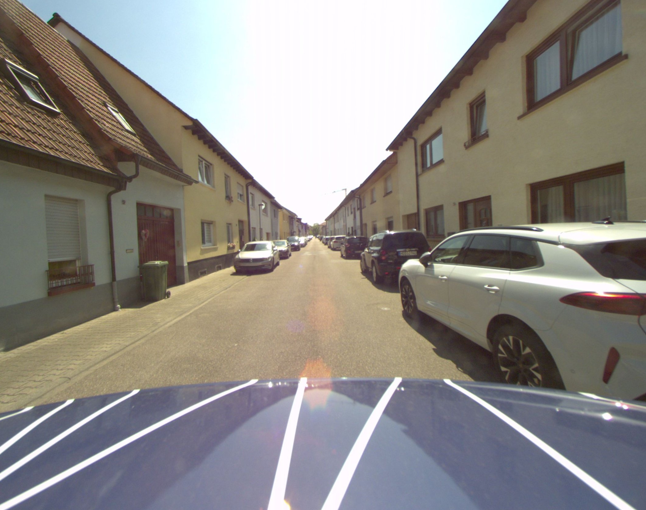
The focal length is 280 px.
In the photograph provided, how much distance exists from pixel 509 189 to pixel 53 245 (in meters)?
10.1

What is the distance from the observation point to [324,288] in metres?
8.97

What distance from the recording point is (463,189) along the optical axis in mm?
9105

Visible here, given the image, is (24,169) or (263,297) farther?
(263,297)

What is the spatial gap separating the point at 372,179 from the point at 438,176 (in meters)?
9.18

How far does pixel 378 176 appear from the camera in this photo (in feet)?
60.9

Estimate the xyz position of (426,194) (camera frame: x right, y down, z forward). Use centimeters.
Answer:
(433, -259, 1207)

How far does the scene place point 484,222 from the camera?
855cm

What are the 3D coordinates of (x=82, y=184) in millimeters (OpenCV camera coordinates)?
(-4904, -1416, 5257)

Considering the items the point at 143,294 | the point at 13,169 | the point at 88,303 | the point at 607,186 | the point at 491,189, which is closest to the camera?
the point at 13,169

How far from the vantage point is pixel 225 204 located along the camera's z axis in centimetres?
1507

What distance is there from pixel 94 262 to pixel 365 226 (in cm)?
2430

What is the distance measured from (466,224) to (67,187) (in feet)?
35.0

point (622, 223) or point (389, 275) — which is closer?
point (622, 223)

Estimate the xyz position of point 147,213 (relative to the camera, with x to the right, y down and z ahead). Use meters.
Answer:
(-5.60, -1.32, 8.44)

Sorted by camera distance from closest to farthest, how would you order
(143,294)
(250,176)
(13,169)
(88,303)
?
(13,169) → (88,303) → (143,294) → (250,176)

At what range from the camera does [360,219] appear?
2963 centimetres

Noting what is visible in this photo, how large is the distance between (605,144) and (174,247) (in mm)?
11452

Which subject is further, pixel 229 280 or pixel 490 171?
pixel 229 280

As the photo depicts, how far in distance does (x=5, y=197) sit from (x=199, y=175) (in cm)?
881

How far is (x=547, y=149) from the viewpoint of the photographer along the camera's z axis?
5.91 meters

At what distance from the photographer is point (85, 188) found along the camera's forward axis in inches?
211

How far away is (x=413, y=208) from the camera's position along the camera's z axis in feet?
45.4
